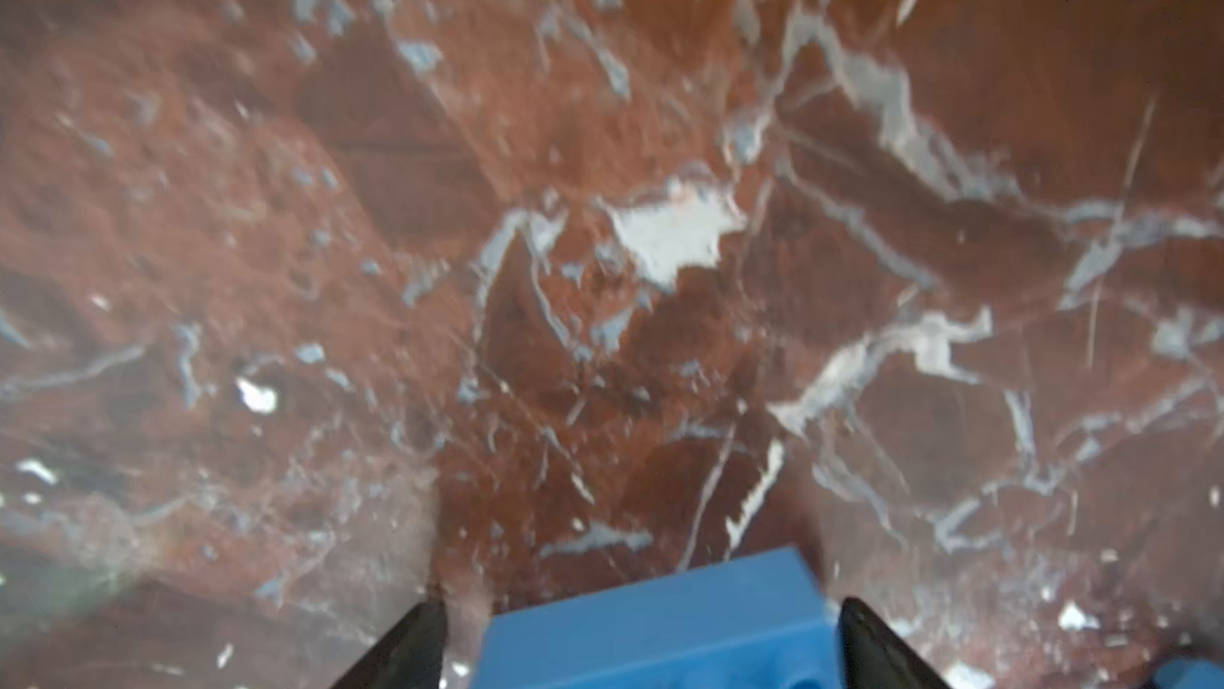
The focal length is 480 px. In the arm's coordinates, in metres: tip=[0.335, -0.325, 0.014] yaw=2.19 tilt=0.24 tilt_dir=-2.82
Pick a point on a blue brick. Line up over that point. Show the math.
Blue brick: at (657, 661)
Where the gripper would land: (632, 633)
Gap right in the image ≈ 0.002 m
Gap up in the image ≈ 0.007 m (measured in the arm's xy plane; from this camera angle, the point appears below the landing spot)
Image right, in the arm's axes = (cos(yaw), sin(yaw)) = (cos(2.19), sin(2.19)) = (-0.580, 0.814)
Image up, in the arm's axes = (-sin(yaw), cos(yaw)) = (-0.814, -0.580)
Move = gap right * image right + gap up * image up = 0.002 * (-0.580, 0.814) + 0.007 * (-0.814, -0.580) = (-0.007, -0.002) m
Target = tip + move = (0.335, -0.325) + (-0.007, -0.002) = (0.328, -0.327) m
Length of the move = sqrt((-0.007)^2 + (-0.002)^2) = 0.007 m
Lined up already (within 0.02 m)? 0.007 < 0.02, so yes
